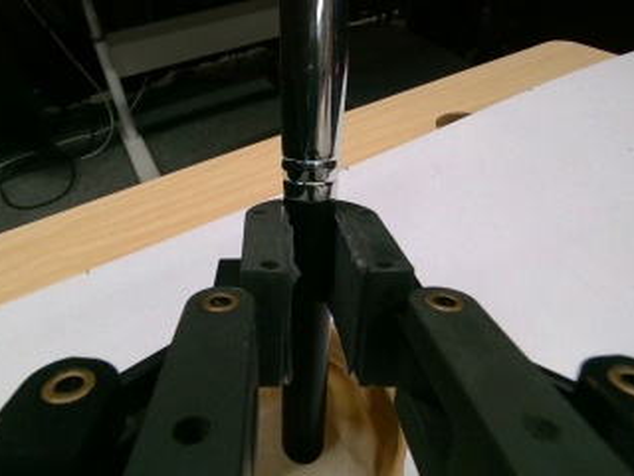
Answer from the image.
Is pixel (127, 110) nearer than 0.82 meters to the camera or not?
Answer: No.
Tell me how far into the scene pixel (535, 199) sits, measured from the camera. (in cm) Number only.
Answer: 30.0
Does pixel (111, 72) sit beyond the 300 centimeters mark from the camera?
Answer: No.
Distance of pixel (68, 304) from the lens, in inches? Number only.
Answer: 9.4
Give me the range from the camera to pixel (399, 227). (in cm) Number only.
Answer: 27.9
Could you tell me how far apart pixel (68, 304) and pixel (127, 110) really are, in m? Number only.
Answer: 1.364
